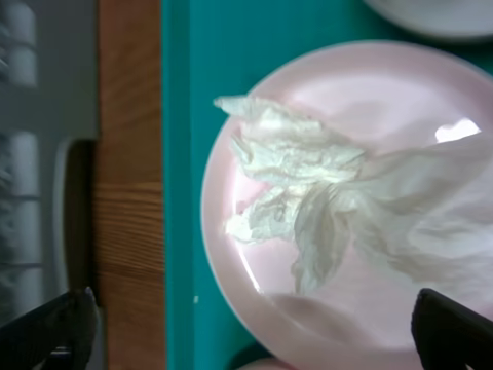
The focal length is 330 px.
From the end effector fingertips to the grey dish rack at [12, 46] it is 11in.
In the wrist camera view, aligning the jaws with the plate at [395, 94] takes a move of 3in right and 2in up.
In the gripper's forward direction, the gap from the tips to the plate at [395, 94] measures 4in.
